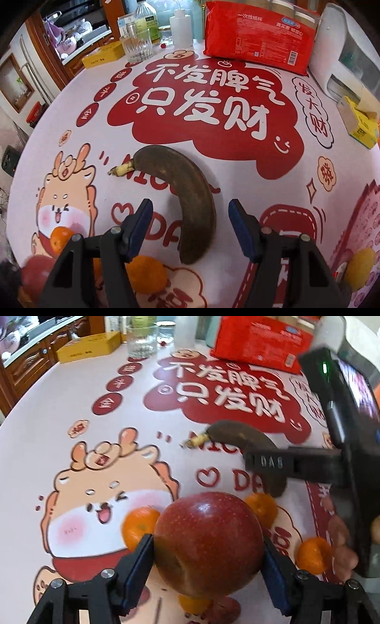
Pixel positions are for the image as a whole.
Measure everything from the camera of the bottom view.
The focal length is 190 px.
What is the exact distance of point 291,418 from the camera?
319 mm

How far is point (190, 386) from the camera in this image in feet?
1.09

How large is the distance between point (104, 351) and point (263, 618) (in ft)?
2.10

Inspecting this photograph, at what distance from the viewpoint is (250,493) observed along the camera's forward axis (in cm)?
21.9

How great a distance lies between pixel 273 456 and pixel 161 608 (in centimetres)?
16.9

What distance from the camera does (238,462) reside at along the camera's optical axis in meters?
0.24

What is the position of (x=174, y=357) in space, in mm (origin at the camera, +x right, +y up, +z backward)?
(-43, 287, -409)

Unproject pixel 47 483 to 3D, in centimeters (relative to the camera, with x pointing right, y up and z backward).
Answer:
(-19.5, -1.1, -19.9)

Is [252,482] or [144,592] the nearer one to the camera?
[144,592]

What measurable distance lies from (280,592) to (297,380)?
56.9 cm

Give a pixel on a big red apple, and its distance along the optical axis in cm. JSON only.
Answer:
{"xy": [208, 542], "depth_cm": 8.3}

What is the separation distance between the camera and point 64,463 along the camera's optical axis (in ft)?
0.72

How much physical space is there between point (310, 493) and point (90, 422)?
0.35 meters

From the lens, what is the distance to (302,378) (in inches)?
18.05

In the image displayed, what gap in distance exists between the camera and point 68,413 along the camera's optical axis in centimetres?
27.3

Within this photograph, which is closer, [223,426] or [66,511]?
[66,511]

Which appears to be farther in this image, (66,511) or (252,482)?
(252,482)

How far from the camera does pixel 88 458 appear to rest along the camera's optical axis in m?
0.23
